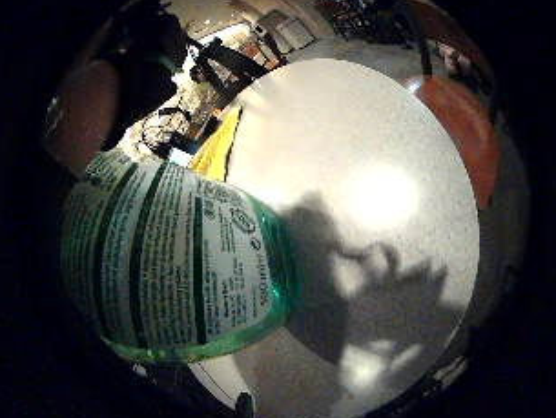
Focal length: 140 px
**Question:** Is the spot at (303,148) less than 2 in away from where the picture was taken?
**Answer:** No

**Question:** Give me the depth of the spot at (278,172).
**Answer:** 4.5 in

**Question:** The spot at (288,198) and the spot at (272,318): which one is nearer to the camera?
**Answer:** The spot at (272,318)

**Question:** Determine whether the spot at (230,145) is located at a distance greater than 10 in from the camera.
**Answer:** No

